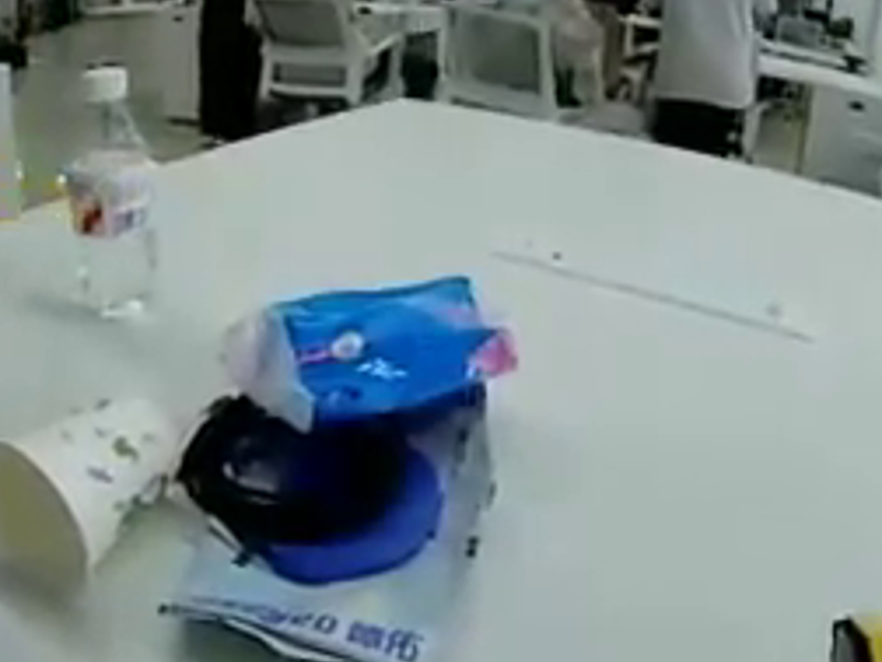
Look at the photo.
length of the blue packet at 351,355: 0.144 metres
distance the paper cup at 54,488 to the blue packet at 351,355: 0.154 metres
deeper of the blue packet at 351,355 and the paper cup at 54,488: The blue packet
